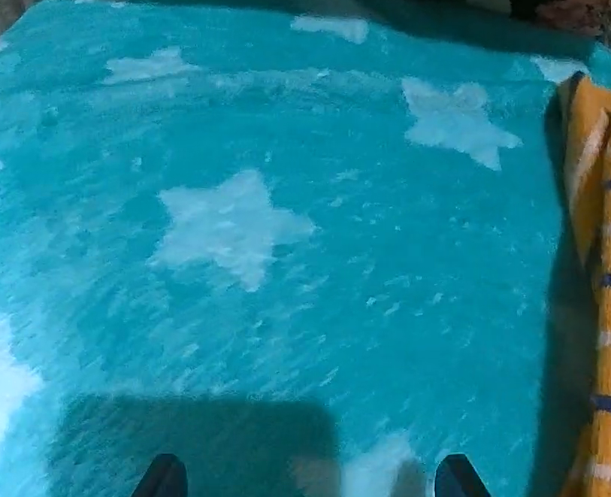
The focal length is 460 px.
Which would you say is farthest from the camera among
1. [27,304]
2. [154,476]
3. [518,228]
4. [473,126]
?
[473,126]

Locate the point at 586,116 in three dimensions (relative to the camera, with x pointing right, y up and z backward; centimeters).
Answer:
(13.0, 6.8, -18.3)

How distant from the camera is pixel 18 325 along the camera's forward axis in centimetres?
14.5

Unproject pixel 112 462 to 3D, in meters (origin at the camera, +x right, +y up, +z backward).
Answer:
(-0.062, -0.065, -0.125)

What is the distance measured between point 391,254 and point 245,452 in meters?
0.085

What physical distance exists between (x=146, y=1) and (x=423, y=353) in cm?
25.6

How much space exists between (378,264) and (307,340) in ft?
0.125

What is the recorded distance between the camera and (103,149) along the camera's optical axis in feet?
0.601

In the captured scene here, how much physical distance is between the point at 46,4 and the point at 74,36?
0.225ft

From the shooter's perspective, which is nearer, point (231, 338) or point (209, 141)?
point (231, 338)

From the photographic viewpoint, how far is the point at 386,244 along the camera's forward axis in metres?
0.167

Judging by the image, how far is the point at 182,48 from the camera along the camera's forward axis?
22.2cm

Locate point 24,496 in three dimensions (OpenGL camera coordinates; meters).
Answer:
(-0.095, -0.077, -0.116)

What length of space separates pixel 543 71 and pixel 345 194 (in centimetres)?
15.7

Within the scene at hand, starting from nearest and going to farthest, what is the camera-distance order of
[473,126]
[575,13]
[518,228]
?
1. [518,228]
2. [473,126]
3. [575,13]

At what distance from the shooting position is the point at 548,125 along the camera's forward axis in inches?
8.14

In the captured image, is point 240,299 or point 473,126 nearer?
point 240,299

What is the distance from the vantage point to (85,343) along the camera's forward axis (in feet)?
0.471

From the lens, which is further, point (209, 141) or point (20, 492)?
point (209, 141)

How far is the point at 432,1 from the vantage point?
0.815ft

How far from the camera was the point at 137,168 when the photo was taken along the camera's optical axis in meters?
0.179

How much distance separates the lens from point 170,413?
134 mm

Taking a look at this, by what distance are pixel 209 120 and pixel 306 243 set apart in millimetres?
73
